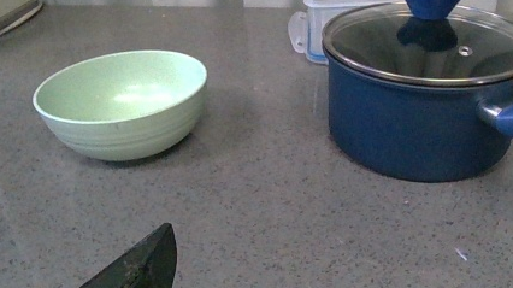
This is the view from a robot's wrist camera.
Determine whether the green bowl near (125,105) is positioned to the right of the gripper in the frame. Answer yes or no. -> No
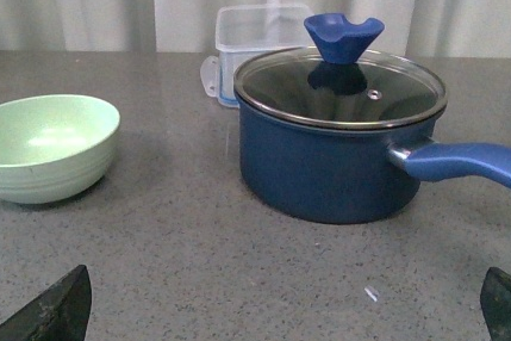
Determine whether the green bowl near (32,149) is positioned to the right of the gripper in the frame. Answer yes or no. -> No
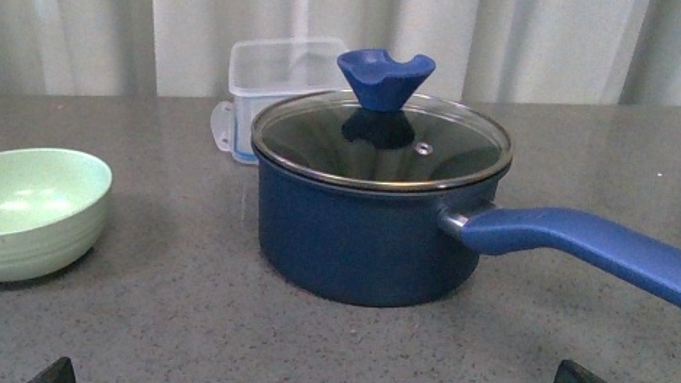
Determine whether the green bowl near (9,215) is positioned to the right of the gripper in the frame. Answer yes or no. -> No
